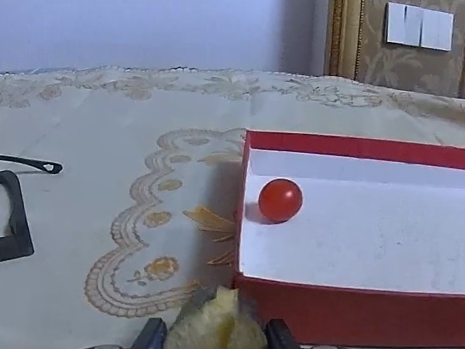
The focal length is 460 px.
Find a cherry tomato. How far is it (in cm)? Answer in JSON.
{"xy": [280, 197], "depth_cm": 27.8}
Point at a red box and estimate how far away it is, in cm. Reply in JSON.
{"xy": [407, 245], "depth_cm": 26.6}
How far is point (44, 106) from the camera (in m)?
0.520
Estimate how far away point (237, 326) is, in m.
0.134
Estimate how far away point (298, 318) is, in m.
0.184
